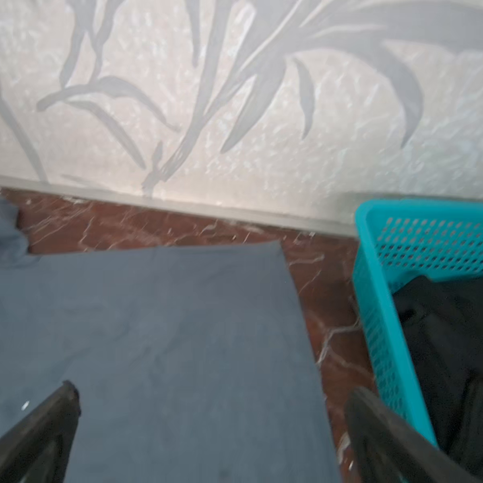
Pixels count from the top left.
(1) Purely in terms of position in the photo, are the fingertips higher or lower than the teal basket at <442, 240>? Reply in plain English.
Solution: The fingertips are lower in the photo.
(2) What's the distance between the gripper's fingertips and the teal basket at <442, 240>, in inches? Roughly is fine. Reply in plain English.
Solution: The teal basket at <442, 240> is located 16 inches from the end effector's fingertips.
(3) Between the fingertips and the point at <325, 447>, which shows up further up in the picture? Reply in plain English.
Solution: In the picture, the fingertips appear further up.
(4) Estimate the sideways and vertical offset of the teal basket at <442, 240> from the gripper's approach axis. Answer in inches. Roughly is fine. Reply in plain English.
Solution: To center the teal basket at <442, 240> on the tool axis, the gripper moves 12 inches right and 3 inches down.
